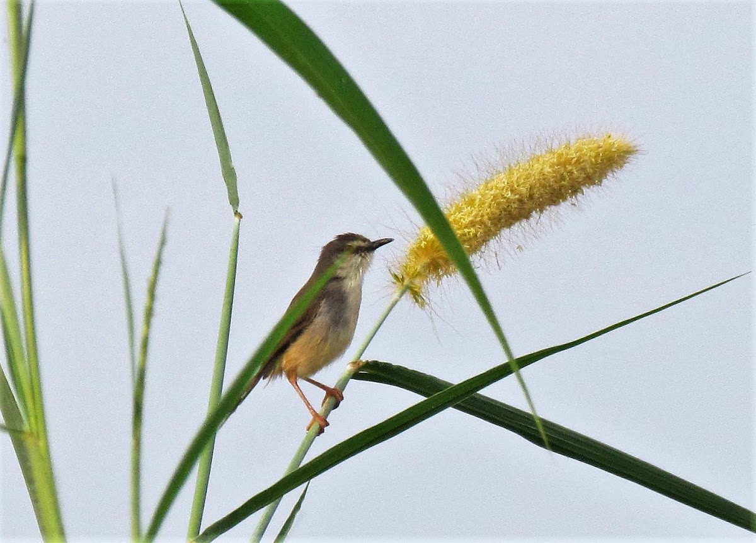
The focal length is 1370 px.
[request] How wide is the yellow flower spike, so I know how far to open the claw (cm)?
[reply] about 2.0cm
[request] Tell me the actual length of the yellow flower spike. (Unit: cm)
[reply] about 10.0cm
